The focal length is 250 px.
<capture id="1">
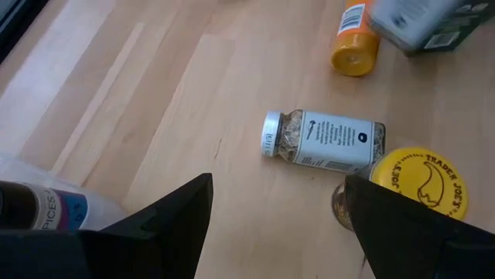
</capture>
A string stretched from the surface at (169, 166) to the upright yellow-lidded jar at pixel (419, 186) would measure 225 millimeters.
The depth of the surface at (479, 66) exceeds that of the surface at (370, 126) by 62 millimeters.
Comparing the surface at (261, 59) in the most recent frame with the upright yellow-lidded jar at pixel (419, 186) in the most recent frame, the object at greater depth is the surface at (261, 59) in the most recent frame.
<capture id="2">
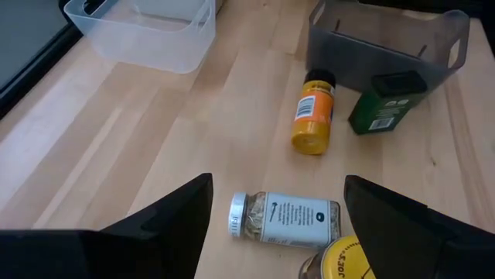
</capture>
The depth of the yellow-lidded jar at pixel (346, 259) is 161 millimeters.
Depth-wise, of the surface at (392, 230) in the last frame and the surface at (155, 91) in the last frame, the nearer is the surface at (392, 230) in the last frame.
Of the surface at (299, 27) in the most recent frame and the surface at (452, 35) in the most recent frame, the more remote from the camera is the surface at (299, 27) in the most recent frame.
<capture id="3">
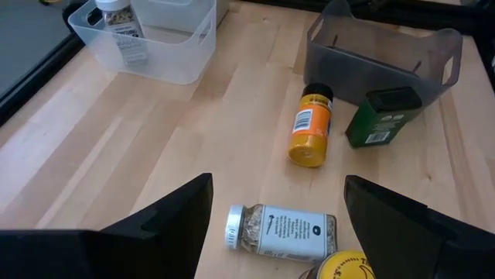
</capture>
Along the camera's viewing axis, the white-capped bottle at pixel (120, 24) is 371 millimeters out.
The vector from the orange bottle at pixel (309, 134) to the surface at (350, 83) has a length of 126 millimeters.
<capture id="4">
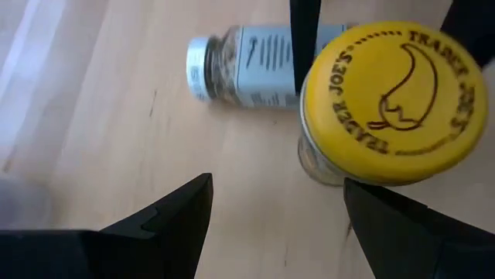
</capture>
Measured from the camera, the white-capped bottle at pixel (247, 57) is 154 millimeters away.
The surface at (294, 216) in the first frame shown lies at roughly 244 millimeters from the camera.
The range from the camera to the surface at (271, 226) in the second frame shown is 237 millimeters.
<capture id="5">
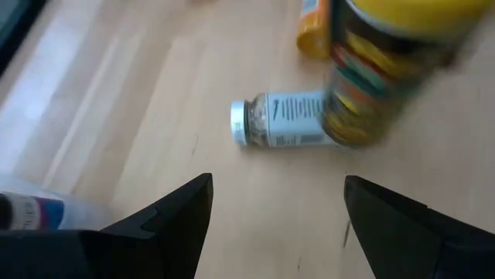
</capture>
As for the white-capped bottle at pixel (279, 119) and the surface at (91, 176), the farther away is the surface at (91, 176).
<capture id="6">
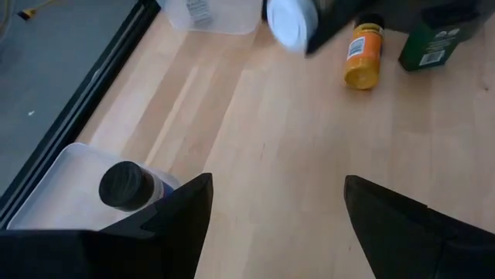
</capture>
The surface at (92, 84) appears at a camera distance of 456 millimeters.
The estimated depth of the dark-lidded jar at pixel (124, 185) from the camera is 232 millimeters.
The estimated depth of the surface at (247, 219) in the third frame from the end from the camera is 181 millimeters.
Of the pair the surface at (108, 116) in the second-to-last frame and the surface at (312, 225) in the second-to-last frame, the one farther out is the surface at (108, 116) in the second-to-last frame.
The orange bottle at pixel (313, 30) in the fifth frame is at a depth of 257 millimeters.
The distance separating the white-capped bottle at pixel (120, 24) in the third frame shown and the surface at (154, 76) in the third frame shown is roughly 87 millimeters.
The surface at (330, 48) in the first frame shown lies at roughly 308 millimeters from the camera.
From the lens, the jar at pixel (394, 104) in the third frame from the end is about 70 millimeters away.
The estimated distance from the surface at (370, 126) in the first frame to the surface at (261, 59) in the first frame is 154 millimeters.
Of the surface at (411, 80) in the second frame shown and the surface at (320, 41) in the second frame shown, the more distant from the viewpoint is the surface at (320, 41) in the second frame shown.
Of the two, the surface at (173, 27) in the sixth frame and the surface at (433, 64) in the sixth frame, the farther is the surface at (173, 27) in the sixth frame.
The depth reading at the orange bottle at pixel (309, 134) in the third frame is 304 millimeters.
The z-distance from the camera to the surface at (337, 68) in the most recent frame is 399 millimeters.
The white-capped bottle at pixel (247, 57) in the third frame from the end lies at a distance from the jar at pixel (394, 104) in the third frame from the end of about 102 millimeters.
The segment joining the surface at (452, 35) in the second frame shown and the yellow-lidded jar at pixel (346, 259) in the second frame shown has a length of 387 millimeters.
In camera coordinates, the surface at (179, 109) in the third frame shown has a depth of 385 millimeters.
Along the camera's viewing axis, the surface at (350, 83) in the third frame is 368 millimeters out.
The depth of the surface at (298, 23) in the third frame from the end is 99 millimeters.
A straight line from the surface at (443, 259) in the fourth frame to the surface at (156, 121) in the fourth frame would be 199 millimeters long.
